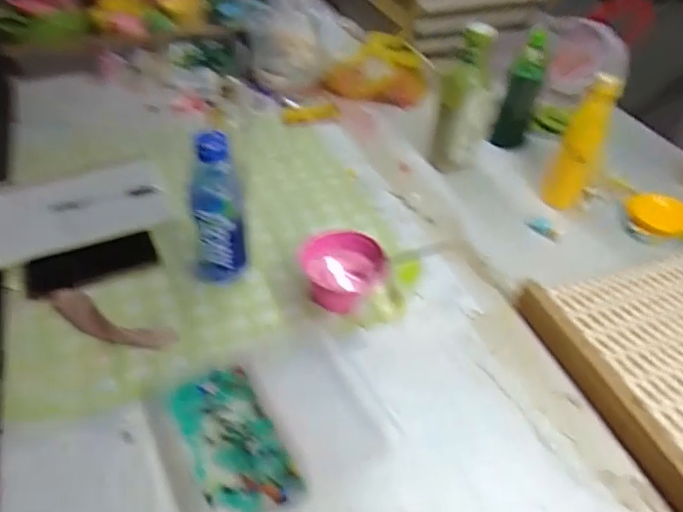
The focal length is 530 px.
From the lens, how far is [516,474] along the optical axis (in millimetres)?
563

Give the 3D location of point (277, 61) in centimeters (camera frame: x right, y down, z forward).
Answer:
(-12.8, -39.1, 106.4)

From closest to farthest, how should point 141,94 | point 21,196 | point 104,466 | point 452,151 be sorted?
point 104,466 < point 21,196 < point 452,151 < point 141,94

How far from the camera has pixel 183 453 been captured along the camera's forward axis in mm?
544

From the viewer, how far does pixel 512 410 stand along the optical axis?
0.61 m

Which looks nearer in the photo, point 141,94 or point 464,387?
point 464,387

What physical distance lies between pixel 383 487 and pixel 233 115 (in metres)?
0.53

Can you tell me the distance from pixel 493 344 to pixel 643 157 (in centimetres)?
58.5

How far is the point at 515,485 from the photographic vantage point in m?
0.55

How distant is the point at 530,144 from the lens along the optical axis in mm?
1041

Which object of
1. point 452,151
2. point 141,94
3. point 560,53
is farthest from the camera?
point 560,53

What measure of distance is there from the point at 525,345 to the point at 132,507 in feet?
1.62

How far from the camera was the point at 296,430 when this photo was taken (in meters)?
0.58

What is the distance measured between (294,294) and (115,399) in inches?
9.48

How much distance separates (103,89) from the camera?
3.445 ft

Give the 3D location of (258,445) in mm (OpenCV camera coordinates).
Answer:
(-86, 195, 545)

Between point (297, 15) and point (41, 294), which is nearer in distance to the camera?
point (41, 294)

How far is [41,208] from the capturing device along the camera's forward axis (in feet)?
2.65

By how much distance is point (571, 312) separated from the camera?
697 mm

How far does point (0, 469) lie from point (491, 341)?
1.862ft

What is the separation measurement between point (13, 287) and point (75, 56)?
571 mm

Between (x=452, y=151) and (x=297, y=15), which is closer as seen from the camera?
(x=452, y=151)

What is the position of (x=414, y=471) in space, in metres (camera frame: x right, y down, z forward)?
(0.077, 0.229, 0.563)
